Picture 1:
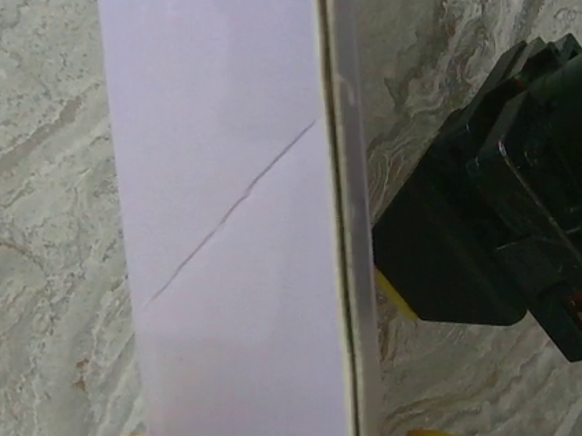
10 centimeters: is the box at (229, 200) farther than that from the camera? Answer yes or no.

no

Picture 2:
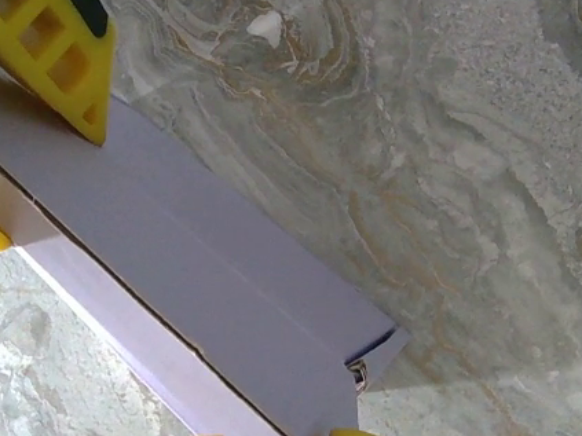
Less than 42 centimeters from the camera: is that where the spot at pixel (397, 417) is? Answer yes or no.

yes

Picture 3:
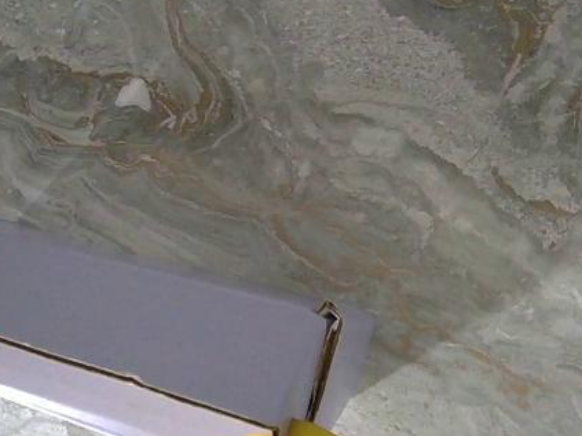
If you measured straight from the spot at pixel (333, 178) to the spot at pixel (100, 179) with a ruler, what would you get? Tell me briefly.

~12.5 centimeters

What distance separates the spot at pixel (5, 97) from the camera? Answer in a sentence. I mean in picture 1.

That's 18.2 centimeters.

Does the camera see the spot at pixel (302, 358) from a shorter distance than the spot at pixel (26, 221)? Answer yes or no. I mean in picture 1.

yes

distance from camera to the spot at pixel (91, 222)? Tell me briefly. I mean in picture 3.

Roughly 28.4 centimeters.

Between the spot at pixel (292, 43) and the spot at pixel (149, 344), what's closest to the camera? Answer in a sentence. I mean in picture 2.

The spot at pixel (149, 344) is nearer.

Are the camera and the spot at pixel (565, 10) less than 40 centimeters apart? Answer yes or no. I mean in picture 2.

yes

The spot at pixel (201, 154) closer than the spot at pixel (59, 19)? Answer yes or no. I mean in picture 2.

no

